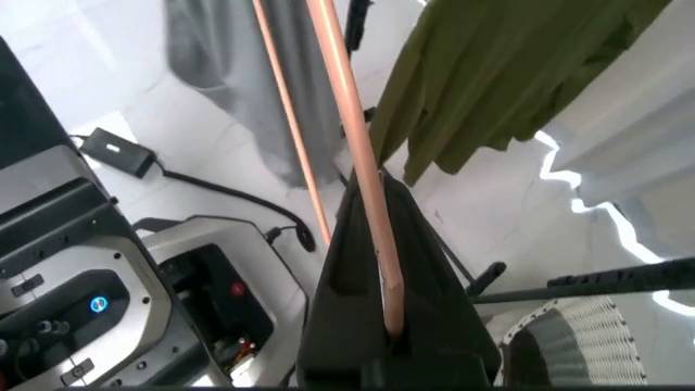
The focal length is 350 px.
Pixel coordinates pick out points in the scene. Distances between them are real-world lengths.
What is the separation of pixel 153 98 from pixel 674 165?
1677mm

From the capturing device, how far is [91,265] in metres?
0.369

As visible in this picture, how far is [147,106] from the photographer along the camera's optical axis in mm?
1241

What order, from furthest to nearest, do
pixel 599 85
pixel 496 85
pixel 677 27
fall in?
pixel 599 85
pixel 677 27
pixel 496 85

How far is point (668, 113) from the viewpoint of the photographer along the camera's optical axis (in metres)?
0.924

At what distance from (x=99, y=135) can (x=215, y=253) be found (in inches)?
25.39

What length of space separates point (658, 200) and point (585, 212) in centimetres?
23.6

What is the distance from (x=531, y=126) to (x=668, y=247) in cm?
86.4

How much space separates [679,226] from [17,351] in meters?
1.568

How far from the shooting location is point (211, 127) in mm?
1248

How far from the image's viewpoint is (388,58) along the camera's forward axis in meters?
1.466

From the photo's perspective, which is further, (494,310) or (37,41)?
(37,41)

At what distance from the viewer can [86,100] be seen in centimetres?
121.4

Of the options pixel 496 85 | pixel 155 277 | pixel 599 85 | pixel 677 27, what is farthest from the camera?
pixel 599 85

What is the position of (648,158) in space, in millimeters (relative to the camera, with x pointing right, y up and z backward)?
(919, 107, -1032)

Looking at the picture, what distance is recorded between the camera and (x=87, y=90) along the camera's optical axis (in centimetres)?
122.8

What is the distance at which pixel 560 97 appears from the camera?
65.3 centimetres

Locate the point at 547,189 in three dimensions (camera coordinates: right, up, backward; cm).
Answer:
(78.0, 1.7, -132.2)

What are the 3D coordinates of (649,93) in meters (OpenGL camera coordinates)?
(0.860, 0.280, -0.962)

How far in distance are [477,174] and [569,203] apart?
37.0 cm

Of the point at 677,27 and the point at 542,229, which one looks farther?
the point at 542,229

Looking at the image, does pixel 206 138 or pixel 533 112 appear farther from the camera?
pixel 206 138

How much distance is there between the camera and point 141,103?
1.242m
